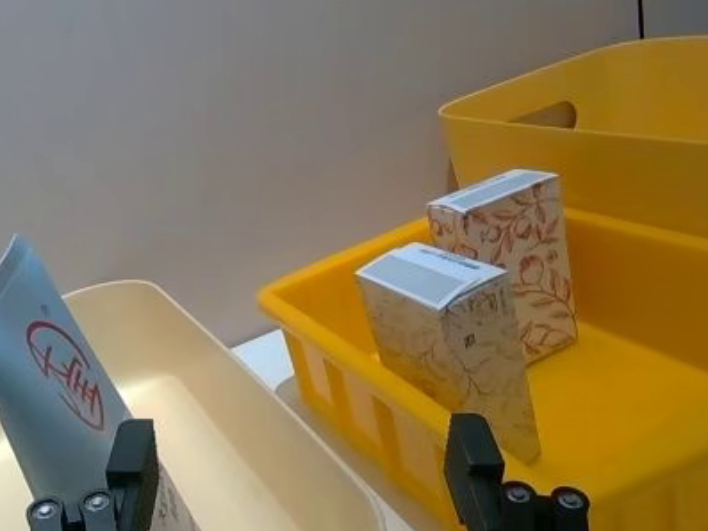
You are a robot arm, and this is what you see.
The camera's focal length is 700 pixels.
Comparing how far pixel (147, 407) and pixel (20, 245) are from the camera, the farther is pixel (147, 407).
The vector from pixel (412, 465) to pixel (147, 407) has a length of 0.209 metres.
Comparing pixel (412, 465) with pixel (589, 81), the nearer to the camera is pixel (412, 465).
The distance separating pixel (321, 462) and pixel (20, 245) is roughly 0.128 metres.
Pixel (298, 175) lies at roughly 0.499 metres from the camera.
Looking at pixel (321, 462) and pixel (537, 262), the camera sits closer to pixel (321, 462).
